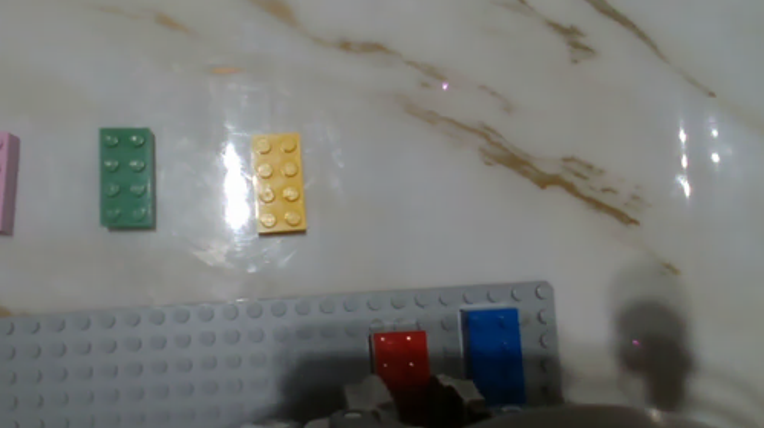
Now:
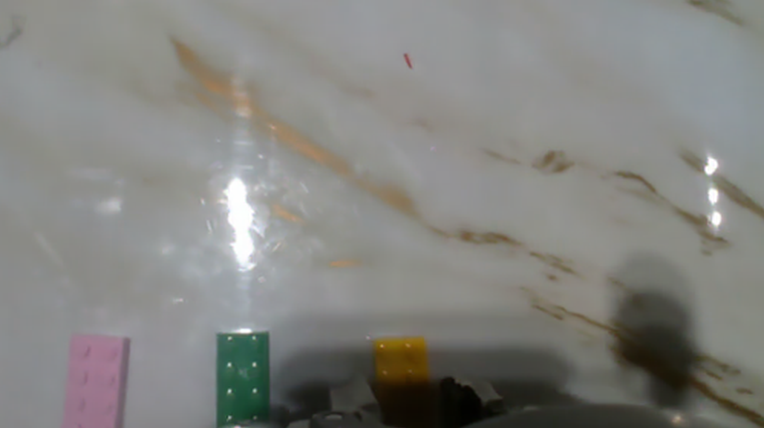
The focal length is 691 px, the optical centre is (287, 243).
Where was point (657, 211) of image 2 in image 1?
[527, 24]
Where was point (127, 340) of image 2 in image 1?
[15, 138]
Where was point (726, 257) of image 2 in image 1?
[592, 68]
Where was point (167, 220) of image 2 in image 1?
[56, 28]
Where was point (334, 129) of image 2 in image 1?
out of view
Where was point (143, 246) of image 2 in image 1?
[32, 53]
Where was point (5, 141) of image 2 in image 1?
out of view
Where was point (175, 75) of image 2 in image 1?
out of view
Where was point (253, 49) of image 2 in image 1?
out of view
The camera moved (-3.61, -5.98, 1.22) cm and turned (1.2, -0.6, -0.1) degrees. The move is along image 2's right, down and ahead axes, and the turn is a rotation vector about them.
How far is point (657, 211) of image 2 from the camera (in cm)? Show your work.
In image 1: (527, 24)
Lens distortion: small
Without the rotation = (527, 24) rotated by (-1.2, 0.6, 0.1) degrees = (534, 39)
Shift in y = 39 − 211 = -172 px
Pixels from centre = 39 − 243 = -204 px
Depth = (focal length × move down − pixels from centre × move ahead) ÷ shift = (691 × (-5.98) − (-204) × 1.22) ÷ (-172) = (-4132.18 − (-248.88)) ÷ (-172) = -3883.3 ÷ (-172) = 22.6 cm
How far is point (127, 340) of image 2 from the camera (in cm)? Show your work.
In image 1: (15, 138)
Lens distortion: small
Without the rotation = (15, 138) rotated by (-1.2, 0.6, 0.1) degrees = (24, 153)
Shift in y = 153 − 340 = -187 px
Pixels from centre = 153 − 243 = -90 px
Depth = (focal length × move down − pixels from centre × move ahead) ÷ shift = (691 × (-5.98) − (-90) × 1.22) ÷ (-187) = (-4132.18 − (-109.8)) ÷ (-187) = -4022.38 ÷ (-187) = 21.5 cm
